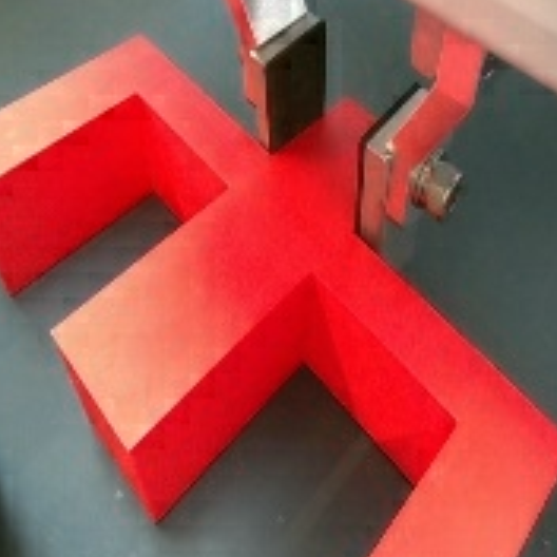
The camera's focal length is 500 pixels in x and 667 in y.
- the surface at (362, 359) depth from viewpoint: 12.4 cm
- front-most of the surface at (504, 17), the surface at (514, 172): The surface at (504, 17)
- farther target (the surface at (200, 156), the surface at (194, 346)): The surface at (200, 156)
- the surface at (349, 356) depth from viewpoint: 12.7 cm
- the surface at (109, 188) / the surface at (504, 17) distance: 13.2 cm
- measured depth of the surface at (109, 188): 16.8 cm
